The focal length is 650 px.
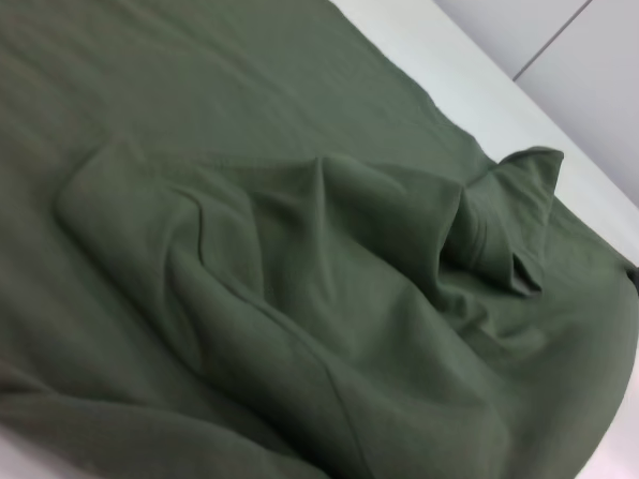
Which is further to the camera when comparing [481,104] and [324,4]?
[481,104]

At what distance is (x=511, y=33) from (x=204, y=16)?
0.621 meters

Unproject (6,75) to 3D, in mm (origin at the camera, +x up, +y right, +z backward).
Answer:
(67, -127, -266)

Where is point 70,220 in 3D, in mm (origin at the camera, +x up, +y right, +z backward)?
(7, -89, -233)

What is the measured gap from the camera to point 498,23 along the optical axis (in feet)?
3.044

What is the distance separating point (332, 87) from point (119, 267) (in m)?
0.280

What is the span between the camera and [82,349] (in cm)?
20.3

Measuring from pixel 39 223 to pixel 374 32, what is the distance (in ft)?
1.596

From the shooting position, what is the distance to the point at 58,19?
317 millimetres

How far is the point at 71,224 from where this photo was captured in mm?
232

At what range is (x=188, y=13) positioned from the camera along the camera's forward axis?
409 millimetres

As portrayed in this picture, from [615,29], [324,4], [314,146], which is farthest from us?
[615,29]

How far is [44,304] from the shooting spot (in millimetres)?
206

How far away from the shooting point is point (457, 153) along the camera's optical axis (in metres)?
0.530

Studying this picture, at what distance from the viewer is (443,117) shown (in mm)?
563

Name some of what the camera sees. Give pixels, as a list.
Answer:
- raised collar (498, 227)

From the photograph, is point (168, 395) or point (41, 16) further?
point (41, 16)

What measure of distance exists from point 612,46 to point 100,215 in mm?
809
